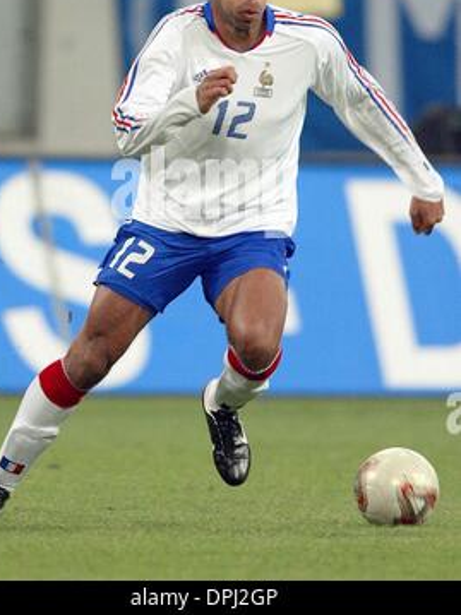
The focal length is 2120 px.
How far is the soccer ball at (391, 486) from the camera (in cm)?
800.8
